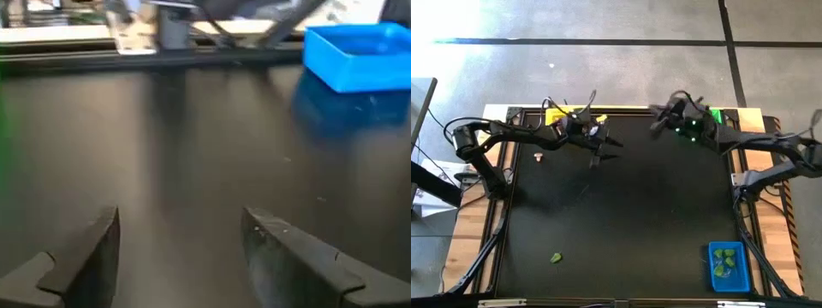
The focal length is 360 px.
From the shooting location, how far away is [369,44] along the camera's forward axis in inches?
23.50

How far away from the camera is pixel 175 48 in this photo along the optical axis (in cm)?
53.4

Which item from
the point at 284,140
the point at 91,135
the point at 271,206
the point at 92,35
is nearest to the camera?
the point at 271,206

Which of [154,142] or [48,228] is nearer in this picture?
[48,228]

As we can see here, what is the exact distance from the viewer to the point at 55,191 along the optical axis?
0.303m

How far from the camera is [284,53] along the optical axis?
0.576m

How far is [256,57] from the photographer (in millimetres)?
566

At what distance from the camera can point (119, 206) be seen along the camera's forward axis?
301 mm

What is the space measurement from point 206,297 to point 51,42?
0.451m

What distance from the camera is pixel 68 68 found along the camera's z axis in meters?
0.483

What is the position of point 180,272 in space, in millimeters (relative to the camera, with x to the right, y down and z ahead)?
(-19, 87, 260)

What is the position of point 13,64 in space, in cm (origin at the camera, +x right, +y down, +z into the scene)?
(-26.2, -12.3, 45.7)

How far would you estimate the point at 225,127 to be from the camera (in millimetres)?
416

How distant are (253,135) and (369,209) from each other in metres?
0.136

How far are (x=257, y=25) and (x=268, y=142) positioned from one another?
30.6 cm

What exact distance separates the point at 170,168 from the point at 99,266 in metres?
0.274

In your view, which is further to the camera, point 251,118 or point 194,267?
point 251,118

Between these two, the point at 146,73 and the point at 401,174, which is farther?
the point at 146,73

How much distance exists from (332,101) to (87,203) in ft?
1.127

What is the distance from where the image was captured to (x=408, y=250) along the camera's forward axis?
0.308 m

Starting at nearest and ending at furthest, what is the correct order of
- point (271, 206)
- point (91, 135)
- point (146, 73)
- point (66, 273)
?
point (66, 273), point (271, 206), point (91, 135), point (146, 73)

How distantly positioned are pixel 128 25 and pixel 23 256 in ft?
1.472

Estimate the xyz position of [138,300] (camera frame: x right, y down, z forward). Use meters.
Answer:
(-0.046, 0.100, 0.236)
